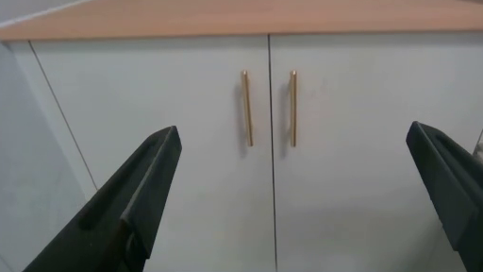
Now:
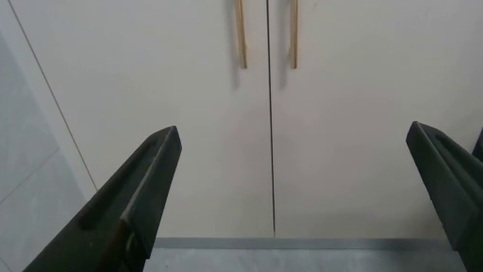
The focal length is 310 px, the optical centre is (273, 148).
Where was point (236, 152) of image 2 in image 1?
[242, 205]
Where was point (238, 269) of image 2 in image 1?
out of view
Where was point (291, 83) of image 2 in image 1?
[290, 153]
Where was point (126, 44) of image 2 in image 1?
[148, 123]
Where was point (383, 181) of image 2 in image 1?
[373, 228]
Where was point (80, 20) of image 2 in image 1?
[109, 105]
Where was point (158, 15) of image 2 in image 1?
[176, 102]
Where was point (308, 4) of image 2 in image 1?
[305, 94]
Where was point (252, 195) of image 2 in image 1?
[256, 238]
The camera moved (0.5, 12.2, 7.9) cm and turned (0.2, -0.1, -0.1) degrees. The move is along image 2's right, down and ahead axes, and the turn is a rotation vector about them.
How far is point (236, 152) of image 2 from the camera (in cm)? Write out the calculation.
Same point in image 1: (242, 205)
Lens distortion: small
With the camera's turn undone = (242, 205) rotated by (-0.2, 0.1, 0.1) degrees = (242, 206)
Disparity in y = 206 − 152 = 54 px
Pixels from centre = 206 − 148 = 58 px
Depth = (focal length × move down − pixels from centre × move ahead) ÷ disparity = (310 × 12.2 − 58 × 7.9) ÷ 54 = (3782 − 458.2) ÷ 54 = 3323.8 ÷ 54 = 61.6 cm
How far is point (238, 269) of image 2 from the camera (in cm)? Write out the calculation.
Same point in image 1: out of view, so can't triangulate
Estimated depth ≈ 79.5 cm
